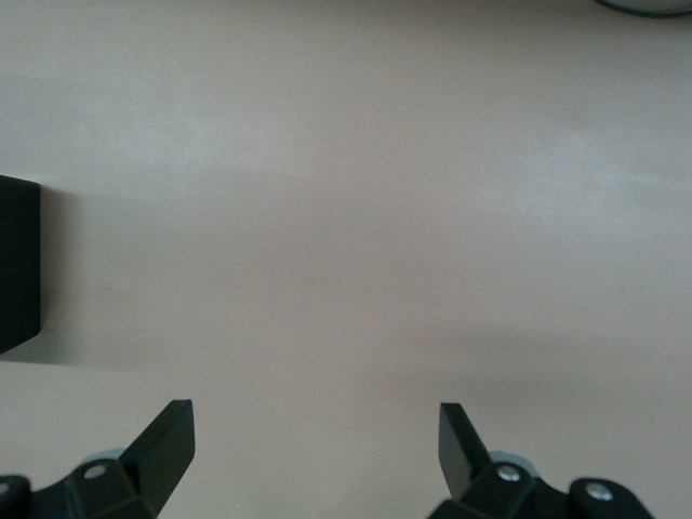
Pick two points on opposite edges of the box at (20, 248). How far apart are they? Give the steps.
True span ~ 21.9 cm
Endpoints: (20, 180), (20, 344)
Span in the image = 344 - 180 = 164 px
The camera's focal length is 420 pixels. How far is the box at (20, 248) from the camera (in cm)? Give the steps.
Depth = focal length * true span / span in the image = 420 * 21.9 / 164 = 56.1 cm
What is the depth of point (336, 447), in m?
0.63
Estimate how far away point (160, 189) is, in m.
0.59
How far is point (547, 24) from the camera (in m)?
0.57
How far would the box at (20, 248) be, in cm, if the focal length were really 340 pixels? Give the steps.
Depth = focal length * true span / span in the image = 340 * 21.9 / 164 = 45.4 cm
